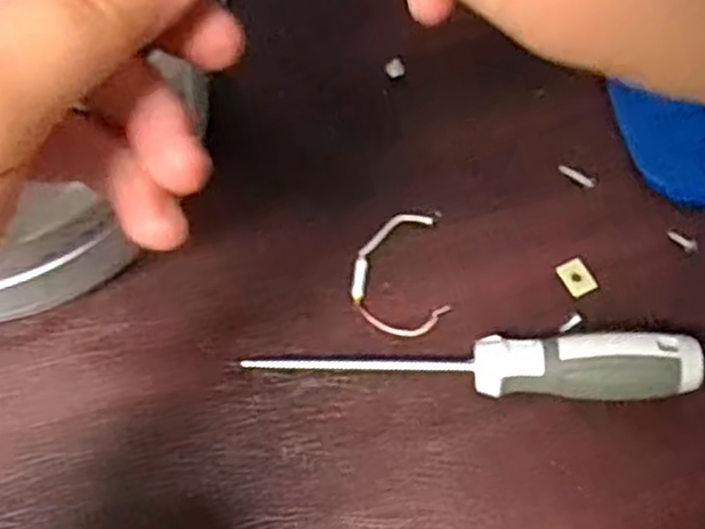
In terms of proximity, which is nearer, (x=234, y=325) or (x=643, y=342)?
(x=643, y=342)

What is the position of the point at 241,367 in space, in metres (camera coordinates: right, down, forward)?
(-0.046, 0.043, 0.357)

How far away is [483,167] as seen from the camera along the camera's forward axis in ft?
1.300

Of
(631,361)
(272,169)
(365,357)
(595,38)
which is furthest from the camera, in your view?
(272,169)

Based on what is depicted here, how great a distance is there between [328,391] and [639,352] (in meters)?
0.124

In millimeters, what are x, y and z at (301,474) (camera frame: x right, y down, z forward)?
(-20, 83, 337)

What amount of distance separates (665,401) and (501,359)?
0.066 metres

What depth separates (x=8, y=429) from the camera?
355 mm

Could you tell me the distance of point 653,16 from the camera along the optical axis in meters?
0.144

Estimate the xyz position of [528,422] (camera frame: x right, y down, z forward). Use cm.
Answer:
(7.0, 6.3, 33.6)

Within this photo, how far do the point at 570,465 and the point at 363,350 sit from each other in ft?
0.313

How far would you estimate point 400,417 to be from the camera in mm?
343

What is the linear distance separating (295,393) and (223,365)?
33mm

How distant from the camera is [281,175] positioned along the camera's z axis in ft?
1.304

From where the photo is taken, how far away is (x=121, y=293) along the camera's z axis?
379 mm

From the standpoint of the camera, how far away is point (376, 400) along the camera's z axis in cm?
34.8

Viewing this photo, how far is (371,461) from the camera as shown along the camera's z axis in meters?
0.337

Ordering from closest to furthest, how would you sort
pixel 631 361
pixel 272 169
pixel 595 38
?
1. pixel 595 38
2. pixel 631 361
3. pixel 272 169

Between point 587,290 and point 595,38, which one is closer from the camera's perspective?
point 595,38

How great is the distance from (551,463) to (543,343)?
47mm

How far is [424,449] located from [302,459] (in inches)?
1.92

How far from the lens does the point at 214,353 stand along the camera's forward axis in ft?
1.187

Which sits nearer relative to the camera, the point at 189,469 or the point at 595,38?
the point at 595,38
